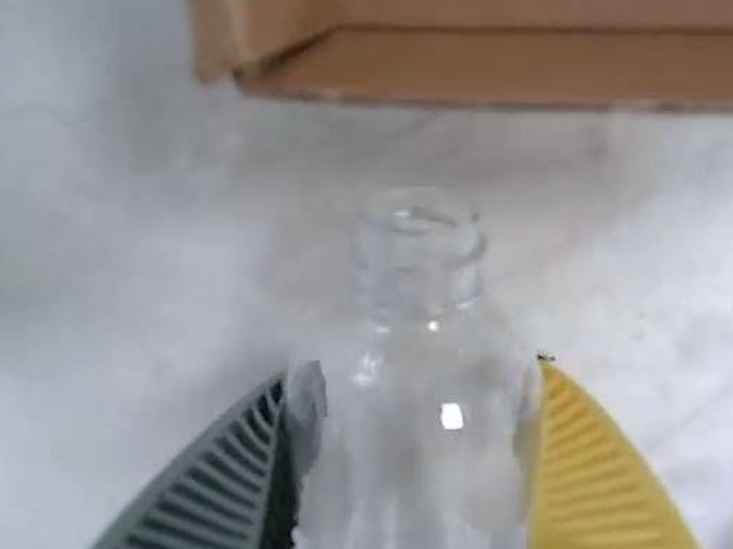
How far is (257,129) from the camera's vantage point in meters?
0.113

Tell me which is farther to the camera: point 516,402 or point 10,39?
point 516,402

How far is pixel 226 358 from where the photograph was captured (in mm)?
132

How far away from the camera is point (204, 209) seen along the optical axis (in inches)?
4.68

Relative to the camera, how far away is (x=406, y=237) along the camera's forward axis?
0.128 meters

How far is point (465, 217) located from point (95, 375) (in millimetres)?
82

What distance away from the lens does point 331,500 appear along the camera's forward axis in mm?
129

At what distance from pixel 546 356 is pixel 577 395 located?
1.3 centimetres

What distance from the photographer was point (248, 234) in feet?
0.396

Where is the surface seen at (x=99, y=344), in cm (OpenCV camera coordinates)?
(-5.3, 1.4, 13.1)

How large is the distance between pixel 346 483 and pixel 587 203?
0.237ft

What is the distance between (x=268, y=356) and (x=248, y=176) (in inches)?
1.48

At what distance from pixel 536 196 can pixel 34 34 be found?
0.089 m

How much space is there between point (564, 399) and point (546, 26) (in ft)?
0.243

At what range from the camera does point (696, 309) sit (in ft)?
0.412

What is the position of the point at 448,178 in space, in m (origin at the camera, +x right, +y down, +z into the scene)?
(0.015, -0.017, 0.115)

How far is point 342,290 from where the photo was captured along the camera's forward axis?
0.129 m

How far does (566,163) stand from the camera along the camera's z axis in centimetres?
11.4

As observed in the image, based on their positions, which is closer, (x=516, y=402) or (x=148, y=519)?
(x=148, y=519)

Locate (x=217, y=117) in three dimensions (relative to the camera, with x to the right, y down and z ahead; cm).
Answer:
(-2.6, -2.7, 11.2)

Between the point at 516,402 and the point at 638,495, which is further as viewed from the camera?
the point at 516,402
